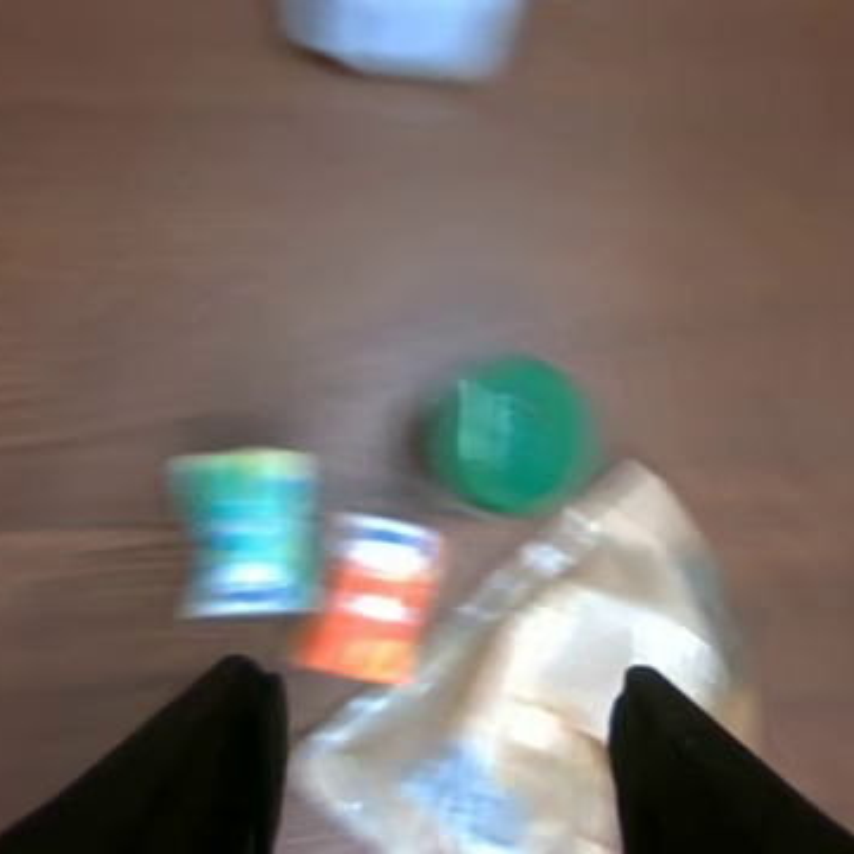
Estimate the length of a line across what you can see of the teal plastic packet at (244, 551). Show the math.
True size ≈ 7.4 cm
Endpoints: (239, 449), (247, 613)
Size in pixels = sqrt((247 - 239)^2 + (613 - 449)^2) = 164 px
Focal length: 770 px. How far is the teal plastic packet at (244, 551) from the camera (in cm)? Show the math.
Depth = focal length * true size / size in pixels = 770 * 7.4 / 164 = 34.7 cm
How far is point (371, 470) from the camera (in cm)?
39.2
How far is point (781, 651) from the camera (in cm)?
42.1
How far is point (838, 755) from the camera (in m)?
0.421
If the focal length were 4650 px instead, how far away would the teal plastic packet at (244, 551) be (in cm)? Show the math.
Depth = focal length * true size / size in pixels = 4650 * 7.4 / 164 = 209.8 cm
